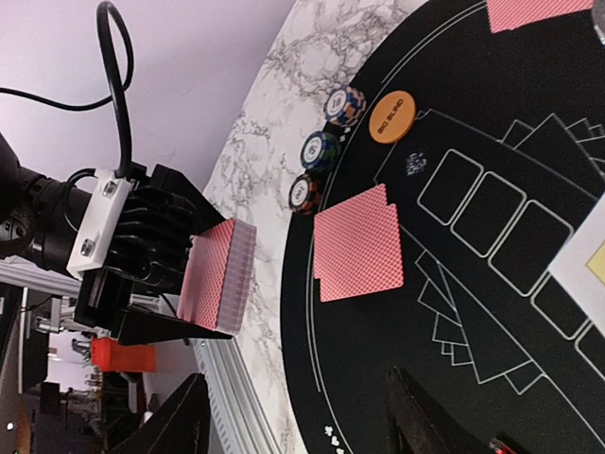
Prompt: how far left-right is the orange Big Blind button relative to the hand
[A] 8.2 centimeters to the right
[B] 8.2 centimeters to the left
Response: [A] 8.2 centimeters to the right

Prompt: how far do the fingers have to go forward to get to the orange Big Blind button
[A] 4.4 centimeters
[B] 9.5 centimeters
[C] 20.5 centimeters
Response: [C] 20.5 centimeters

